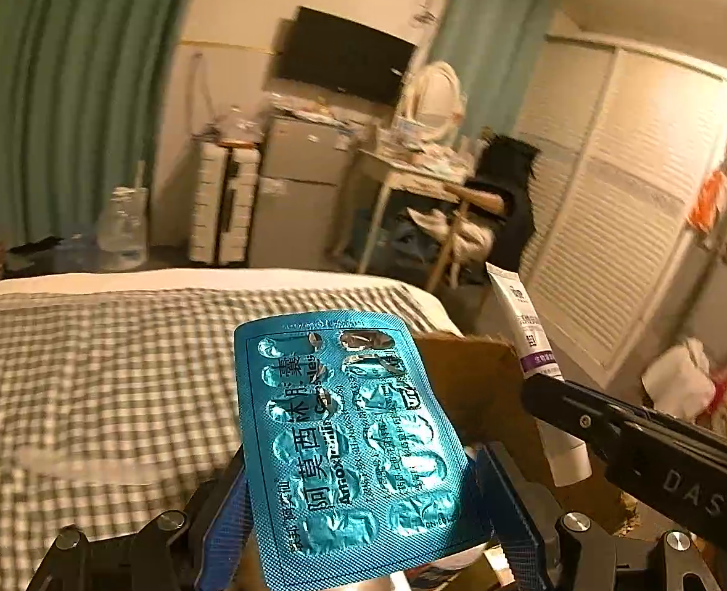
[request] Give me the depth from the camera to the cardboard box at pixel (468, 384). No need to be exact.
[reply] roughly 39 centimetres
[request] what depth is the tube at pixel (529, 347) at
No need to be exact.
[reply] roughly 15 centimetres
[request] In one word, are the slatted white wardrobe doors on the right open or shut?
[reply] Shut
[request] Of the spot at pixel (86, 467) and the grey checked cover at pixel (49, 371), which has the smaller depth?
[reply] the spot at pixel (86, 467)
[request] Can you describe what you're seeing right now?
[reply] My gripper is holding a shiny blue blister pack above a box, with a checked bed, a wall-mounted TV, a small fridge and a cluttered table in the room behind.
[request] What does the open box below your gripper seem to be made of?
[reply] Brown cardboard
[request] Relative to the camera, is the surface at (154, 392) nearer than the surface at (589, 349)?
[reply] yes
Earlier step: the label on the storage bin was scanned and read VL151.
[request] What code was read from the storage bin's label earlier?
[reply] The storage bin's label read VL151.
